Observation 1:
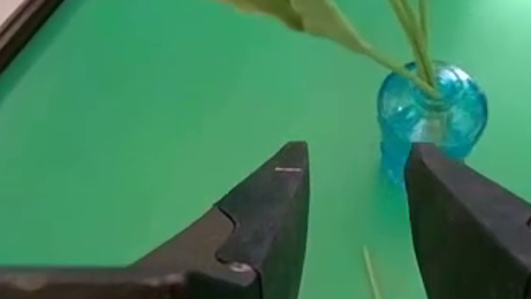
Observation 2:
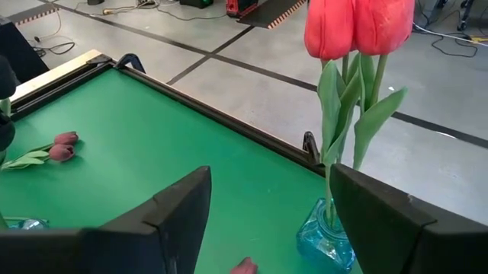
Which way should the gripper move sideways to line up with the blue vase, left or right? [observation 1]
right
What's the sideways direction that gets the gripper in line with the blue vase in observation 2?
right
